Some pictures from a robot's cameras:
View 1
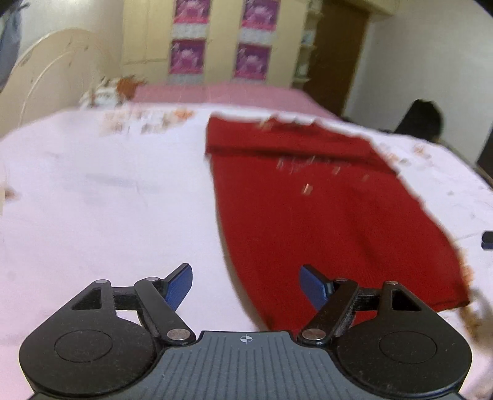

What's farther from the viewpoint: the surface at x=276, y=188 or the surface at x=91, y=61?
The surface at x=91, y=61.
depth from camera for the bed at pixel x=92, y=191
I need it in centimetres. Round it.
Approximately 28 cm.
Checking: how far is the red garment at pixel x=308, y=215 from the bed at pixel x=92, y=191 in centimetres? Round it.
Approximately 31 cm.
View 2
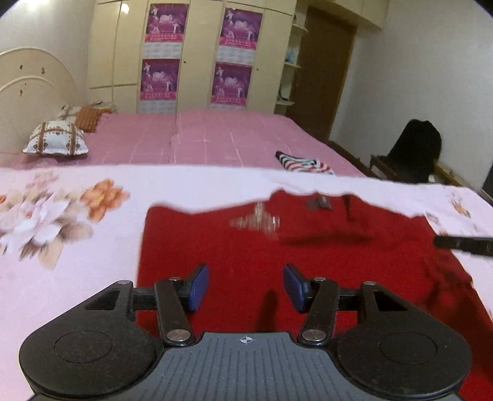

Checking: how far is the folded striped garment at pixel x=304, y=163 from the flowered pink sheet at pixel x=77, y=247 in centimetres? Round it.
Approximately 97 cm.
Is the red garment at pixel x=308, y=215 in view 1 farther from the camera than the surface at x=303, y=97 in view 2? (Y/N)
N.
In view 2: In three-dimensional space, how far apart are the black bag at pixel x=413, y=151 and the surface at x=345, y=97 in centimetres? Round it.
Approximately 155 cm.
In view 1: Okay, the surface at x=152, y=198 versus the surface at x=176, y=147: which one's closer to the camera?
The surface at x=152, y=198.
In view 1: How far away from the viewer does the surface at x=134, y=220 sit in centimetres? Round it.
Approximately 26 cm.
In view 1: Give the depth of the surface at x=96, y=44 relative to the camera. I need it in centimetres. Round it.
Approximately 121 cm.
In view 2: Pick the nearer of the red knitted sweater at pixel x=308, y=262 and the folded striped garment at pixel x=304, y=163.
The red knitted sweater.
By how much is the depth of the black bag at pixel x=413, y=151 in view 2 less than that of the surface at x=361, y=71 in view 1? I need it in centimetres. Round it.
91 cm.
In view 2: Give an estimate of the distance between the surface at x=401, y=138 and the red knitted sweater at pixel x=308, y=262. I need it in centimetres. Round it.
Approximately 257 cm.
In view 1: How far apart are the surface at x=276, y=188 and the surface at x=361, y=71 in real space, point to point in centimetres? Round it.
Approximately 378 cm.
